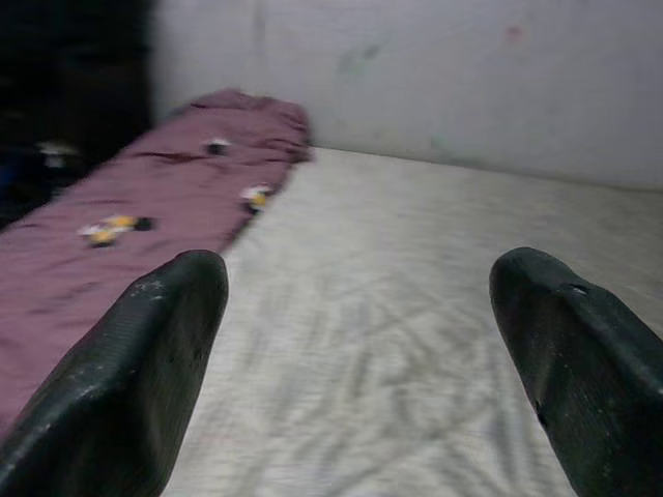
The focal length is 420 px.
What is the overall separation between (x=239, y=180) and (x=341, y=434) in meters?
0.676

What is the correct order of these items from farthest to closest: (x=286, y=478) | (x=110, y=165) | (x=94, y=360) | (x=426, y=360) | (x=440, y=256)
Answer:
1. (x=110, y=165)
2. (x=440, y=256)
3. (x=426, y=360)
4. (x=286, y=478)
5. (x=94, y=360)

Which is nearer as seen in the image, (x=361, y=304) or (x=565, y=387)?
(x=565, y=387)

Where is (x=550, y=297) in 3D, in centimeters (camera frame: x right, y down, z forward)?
(4.0, 0.9, 7.8)

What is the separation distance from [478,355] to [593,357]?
589 mm

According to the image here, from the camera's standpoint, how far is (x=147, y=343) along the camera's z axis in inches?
2.50

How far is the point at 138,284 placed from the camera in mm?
79

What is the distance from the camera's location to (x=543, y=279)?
8.3cm

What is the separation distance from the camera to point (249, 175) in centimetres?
102.5

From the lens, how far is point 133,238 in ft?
2.579

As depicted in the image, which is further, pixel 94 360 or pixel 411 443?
pixel 411 443

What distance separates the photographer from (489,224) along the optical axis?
3.151 ft

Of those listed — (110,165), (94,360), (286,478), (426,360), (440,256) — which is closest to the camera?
(94,360)

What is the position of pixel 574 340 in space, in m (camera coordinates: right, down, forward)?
(0.040, 0.015, 0.070)

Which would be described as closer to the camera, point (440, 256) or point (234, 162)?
point (440, 256)

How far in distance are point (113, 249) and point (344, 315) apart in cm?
43.7

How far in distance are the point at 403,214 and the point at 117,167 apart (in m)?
0.689

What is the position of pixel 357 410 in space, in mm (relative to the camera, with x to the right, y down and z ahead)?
(28, 202, 520)

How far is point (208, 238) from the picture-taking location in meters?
0.801

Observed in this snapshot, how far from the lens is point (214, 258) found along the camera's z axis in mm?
96

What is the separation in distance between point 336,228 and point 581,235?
554 millimetres

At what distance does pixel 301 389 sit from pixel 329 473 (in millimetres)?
114

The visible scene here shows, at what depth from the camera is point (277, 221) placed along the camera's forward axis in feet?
2.970
